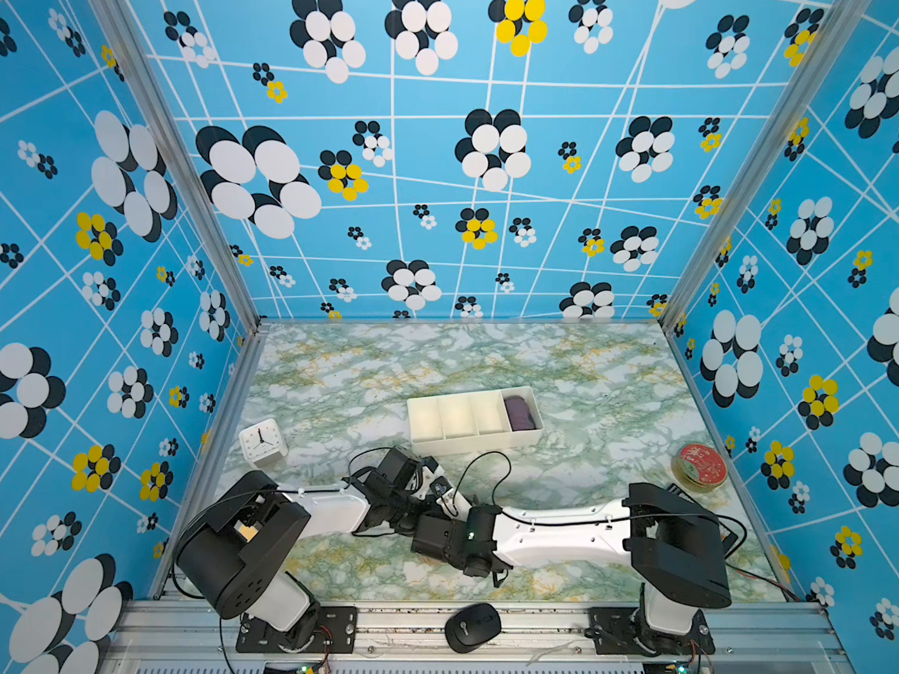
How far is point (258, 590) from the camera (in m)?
0.47
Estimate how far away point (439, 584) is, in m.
0.80
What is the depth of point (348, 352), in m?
1.16
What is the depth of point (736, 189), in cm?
93.9
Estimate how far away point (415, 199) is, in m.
0.99
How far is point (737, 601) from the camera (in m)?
0.78
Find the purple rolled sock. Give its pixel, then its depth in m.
(519, 413), 0.970 m
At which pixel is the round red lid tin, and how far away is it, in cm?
(697, 467), 90.3 cm
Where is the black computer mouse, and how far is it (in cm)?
(467, 627), 73.0 cm
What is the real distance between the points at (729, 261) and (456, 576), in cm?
93.2
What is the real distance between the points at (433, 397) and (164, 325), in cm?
59.7
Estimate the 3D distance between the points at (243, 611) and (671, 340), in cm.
122.7
